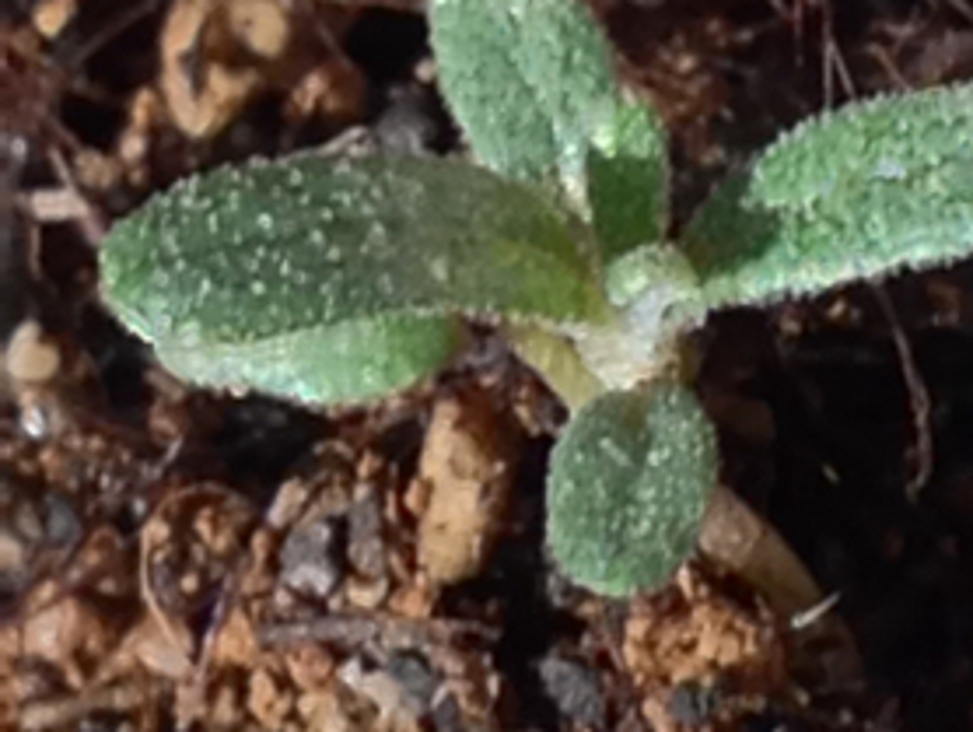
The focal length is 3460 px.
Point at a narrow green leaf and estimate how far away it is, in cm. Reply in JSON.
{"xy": [925, 183], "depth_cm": 8.2}
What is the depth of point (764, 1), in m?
0.10
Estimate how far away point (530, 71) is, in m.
0.09
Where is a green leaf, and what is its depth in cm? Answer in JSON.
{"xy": [337, 271], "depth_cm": 8.1}
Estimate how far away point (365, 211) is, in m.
0.08
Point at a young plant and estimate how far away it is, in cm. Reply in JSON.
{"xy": [586, 243], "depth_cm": 8.6}
